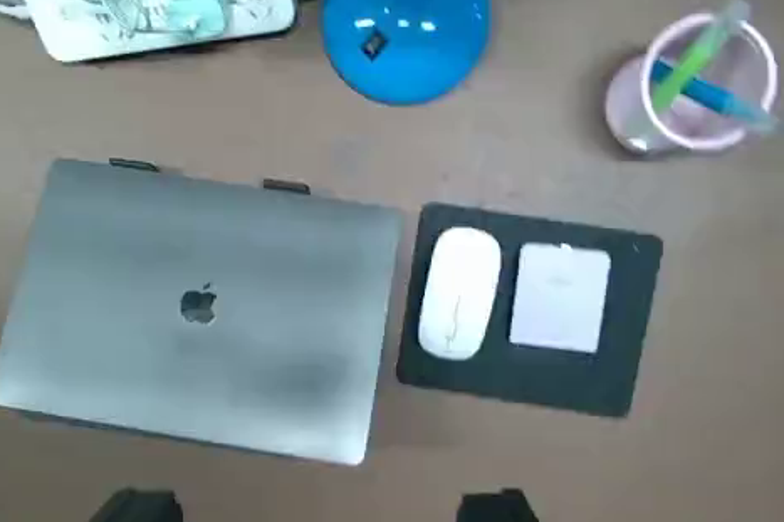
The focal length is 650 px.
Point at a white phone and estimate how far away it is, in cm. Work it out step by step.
Location: (563, 299)
Opposite edges: (553, 347), (567, 244)
Size in the image = sqrt((567 - 553)^2 + (347 - 244)^2) = 104 px
Physical size: about 9.0 cm
Depth = focal length * physical size / size in the image = 650 * 9.0 / 104 = 56.2 cm
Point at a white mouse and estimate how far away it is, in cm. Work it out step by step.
Location: (459, 291)
Opposite edges: (444, 358), (474, 229)
Size in the image = sqrt((474 - 444)^2 + (358 - 229)^2) = 132 px
Physical size: about 11.4 cm
Depth = focal length * physical size / size in the image = 650 * 11.4 / 132 = 56.1 cm
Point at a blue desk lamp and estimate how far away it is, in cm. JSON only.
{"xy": [405, 15], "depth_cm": 53.0}
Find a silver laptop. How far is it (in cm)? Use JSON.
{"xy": [202, 309], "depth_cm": 52.7}
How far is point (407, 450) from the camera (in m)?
0.593
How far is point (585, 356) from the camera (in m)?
0.569
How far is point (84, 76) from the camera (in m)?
0.572
